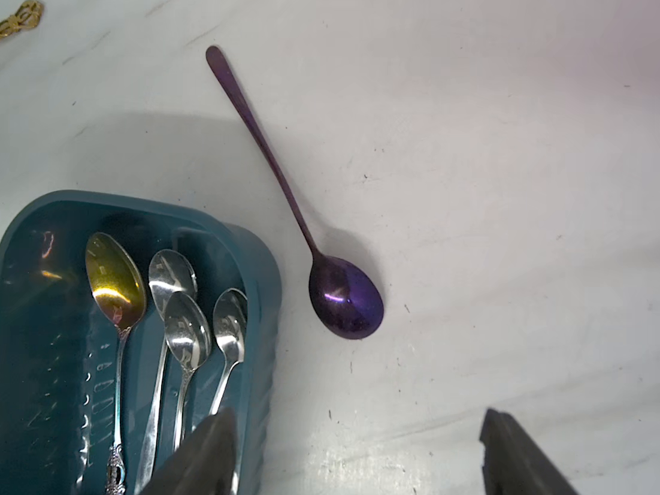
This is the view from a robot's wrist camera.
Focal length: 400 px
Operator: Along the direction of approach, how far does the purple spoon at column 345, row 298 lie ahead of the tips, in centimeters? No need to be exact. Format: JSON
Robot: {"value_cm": 13}
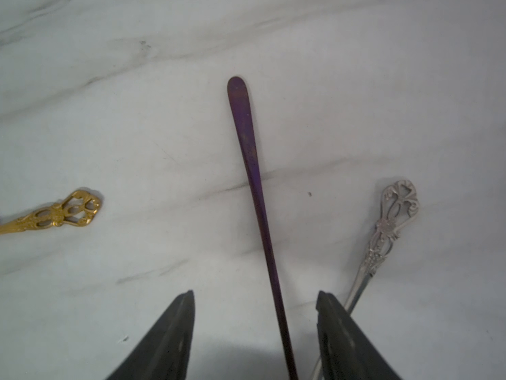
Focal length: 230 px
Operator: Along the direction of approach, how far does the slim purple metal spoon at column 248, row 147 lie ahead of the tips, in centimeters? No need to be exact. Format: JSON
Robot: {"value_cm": 6}
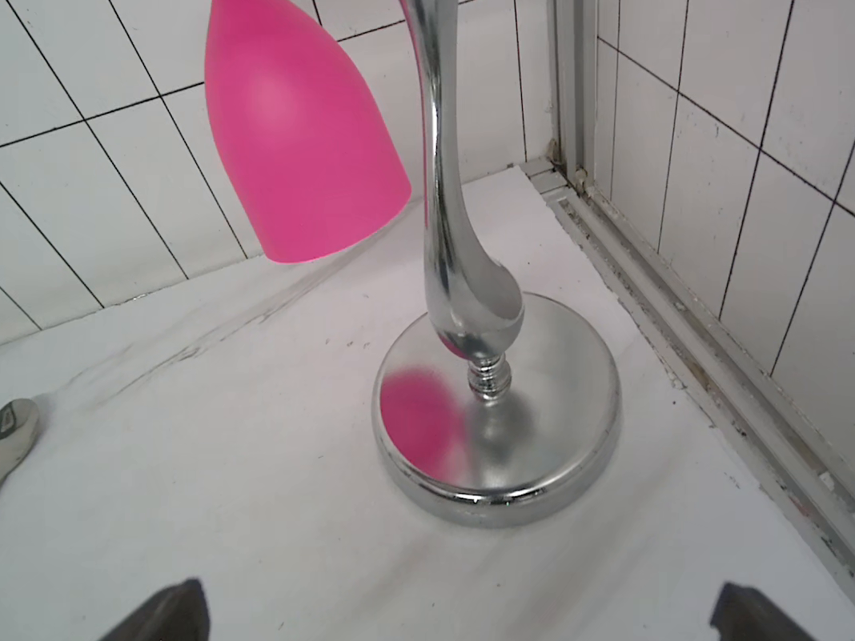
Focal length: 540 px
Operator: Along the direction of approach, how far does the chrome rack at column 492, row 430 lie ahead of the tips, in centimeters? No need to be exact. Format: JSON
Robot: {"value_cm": 17}
